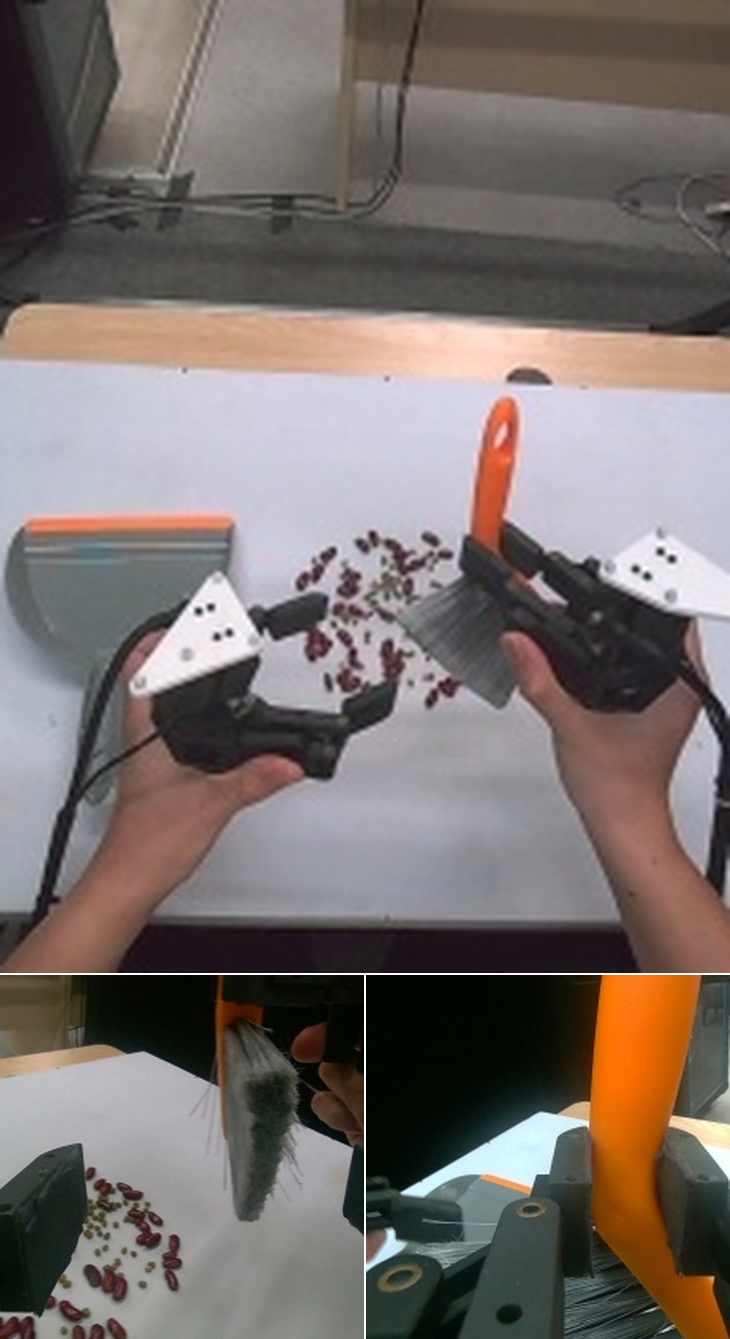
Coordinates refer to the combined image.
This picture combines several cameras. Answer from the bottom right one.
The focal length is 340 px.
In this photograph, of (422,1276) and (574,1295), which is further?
(574,1295)

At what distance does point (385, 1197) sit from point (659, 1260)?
0.502 ft

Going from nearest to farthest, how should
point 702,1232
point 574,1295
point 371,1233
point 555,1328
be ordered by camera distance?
point 555,1328 < point 702,1232 < point 371,1233 < point 574,1295

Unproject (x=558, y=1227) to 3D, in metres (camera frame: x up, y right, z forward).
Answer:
(-0.014, 0.002, 0.067)

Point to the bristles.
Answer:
(611, 1303)

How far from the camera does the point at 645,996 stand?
0.076 m

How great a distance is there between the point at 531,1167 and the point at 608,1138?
1.335ft

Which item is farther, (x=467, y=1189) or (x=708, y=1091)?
(x=708, y=1091)

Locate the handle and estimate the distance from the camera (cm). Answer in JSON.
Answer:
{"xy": [635, 1129], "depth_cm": 8.9}

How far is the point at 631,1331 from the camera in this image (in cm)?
24.9

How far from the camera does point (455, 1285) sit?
69 millimetres

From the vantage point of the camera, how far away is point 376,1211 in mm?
191

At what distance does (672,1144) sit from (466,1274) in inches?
2.40

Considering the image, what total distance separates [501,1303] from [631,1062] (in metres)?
0.060

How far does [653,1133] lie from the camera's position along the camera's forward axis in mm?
90

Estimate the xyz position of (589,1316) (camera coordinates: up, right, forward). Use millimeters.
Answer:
(-127, 34, 270)

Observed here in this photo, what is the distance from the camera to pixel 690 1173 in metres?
0.075

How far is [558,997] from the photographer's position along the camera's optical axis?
1334 millimetres

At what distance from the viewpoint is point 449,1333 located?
6.4cm
